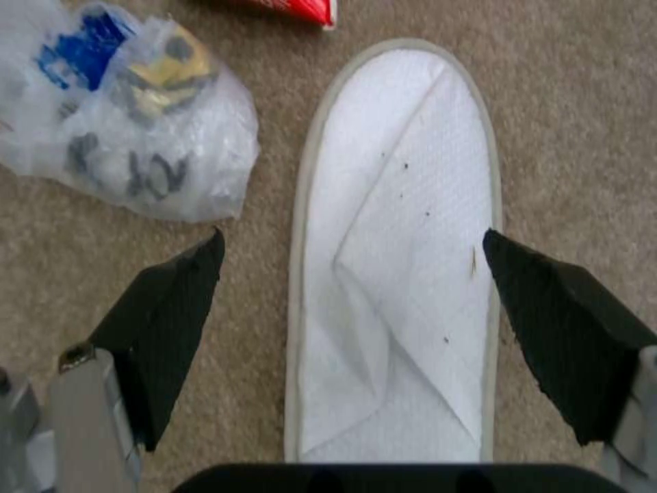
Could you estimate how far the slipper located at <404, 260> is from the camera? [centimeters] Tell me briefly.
The slipper located at <404, 260> has a depth from the camera of 17.7 cm.
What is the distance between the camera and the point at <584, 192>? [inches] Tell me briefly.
In this image, the depth of the point at <584, 192> is roughly 7.7 in.
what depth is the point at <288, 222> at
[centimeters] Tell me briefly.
Seen from the camera, the point at <288, 222> lies at a depth of 18.6 cm.
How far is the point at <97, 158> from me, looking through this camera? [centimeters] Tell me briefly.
The point at <97, 158> sits 15.2 cm from the camera.
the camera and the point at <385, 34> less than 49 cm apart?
yes
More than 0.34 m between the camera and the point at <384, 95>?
no
